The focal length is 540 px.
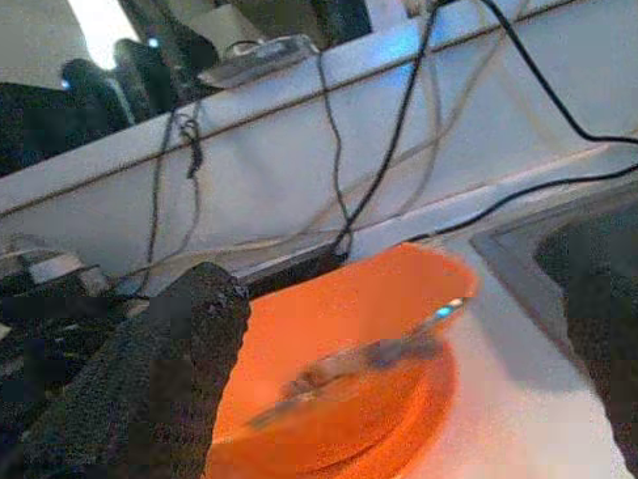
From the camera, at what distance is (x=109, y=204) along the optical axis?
0.660 metres

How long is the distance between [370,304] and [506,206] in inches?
13.05

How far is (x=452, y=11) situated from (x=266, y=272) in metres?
0.344

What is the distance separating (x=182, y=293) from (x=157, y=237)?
596 mm

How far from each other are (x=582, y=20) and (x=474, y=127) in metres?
0.157

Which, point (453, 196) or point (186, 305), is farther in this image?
point (453, 196)

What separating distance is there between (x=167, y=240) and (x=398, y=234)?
28.0 centimetres

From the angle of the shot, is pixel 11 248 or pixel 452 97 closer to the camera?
pixel 452 97

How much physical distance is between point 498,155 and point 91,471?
0.595 m

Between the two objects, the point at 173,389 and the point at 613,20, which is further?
the point at 613,20

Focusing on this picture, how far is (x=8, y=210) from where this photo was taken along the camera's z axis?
664 mm

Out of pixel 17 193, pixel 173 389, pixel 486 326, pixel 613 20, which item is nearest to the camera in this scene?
pixel 173 389

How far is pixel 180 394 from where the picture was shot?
75 millimetres

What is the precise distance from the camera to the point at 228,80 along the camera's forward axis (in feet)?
1.854

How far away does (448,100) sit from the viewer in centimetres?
57.7

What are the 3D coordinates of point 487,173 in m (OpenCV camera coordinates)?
(0.196, -0.076, 0.600)

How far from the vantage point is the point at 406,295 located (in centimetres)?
30.7

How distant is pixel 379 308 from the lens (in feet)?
1.055

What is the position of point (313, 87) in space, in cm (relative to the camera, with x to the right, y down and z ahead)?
(-0.4, -16.5, 58.1)

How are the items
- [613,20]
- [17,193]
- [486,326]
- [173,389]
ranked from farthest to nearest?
[17,193]
[613,20]
[486,326]
[173,389]

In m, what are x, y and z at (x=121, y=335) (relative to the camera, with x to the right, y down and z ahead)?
(-0.028, 0.014, 0.077)

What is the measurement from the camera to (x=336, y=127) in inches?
23.57

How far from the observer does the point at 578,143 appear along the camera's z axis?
0.579m
